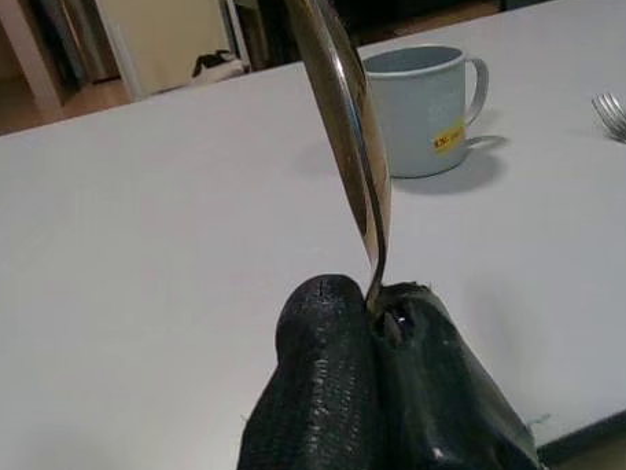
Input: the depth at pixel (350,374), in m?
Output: About 0.068 m from the camera.
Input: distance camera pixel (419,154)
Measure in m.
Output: Depth: 0.382 m.
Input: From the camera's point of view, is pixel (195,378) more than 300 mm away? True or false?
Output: False.
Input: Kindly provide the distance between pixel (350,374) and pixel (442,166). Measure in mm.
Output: Looks like 334 mm.
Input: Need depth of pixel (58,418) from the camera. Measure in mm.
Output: Close to 241 mm.
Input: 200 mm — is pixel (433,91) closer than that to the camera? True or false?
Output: False.
